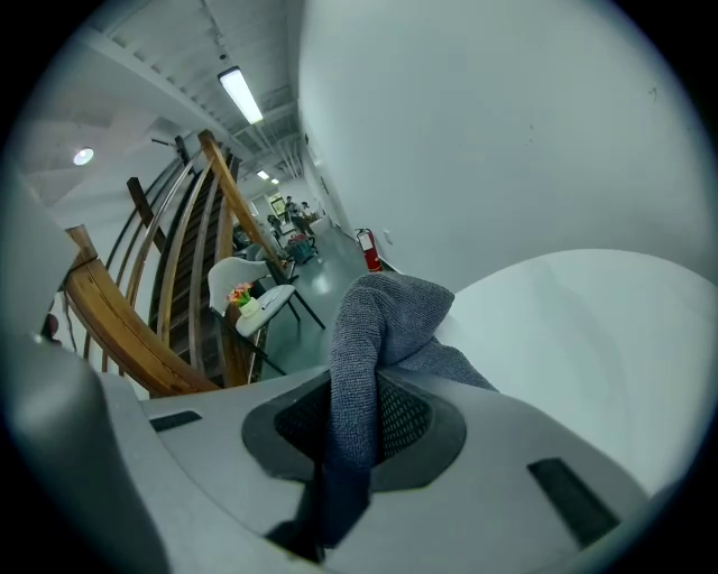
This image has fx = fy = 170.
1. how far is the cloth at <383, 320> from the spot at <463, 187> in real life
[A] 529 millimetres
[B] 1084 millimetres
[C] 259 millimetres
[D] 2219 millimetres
A
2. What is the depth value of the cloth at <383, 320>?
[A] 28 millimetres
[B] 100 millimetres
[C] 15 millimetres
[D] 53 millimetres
B
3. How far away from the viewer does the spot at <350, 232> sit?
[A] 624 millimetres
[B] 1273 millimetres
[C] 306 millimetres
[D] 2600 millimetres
D
